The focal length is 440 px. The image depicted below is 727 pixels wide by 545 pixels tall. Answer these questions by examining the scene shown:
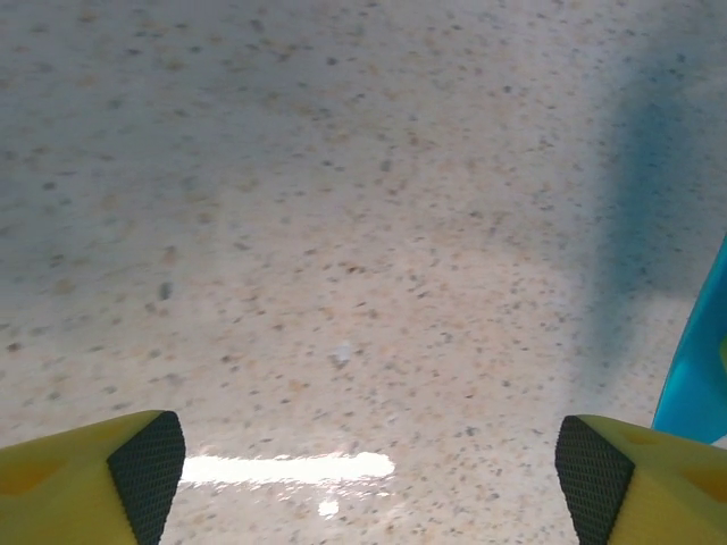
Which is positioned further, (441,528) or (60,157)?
(441,528)

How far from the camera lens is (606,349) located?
0.722ft

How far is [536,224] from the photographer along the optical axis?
0.627 feet

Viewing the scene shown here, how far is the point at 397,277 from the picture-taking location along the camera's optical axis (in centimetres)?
16.7

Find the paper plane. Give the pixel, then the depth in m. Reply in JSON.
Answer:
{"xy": [699, 375], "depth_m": 0.165}

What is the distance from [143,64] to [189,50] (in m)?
0.013

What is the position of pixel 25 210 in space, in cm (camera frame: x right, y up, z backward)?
(-9.2, 1.7, -11.8)

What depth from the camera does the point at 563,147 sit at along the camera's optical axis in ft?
0.629

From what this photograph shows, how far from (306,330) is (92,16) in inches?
4.37

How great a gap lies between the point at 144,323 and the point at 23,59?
77mm

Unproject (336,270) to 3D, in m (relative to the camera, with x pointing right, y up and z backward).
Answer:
(-0.009, 0.000, -0.157)

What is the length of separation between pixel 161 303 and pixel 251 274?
0.029 metres

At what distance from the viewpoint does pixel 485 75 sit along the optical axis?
0.171m

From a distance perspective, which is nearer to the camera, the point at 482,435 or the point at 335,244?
the point at 335,244

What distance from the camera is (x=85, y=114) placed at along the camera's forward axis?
0.121 m

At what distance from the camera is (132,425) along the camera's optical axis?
82 mm

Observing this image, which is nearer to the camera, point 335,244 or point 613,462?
point 613,462

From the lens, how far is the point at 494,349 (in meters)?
0.191
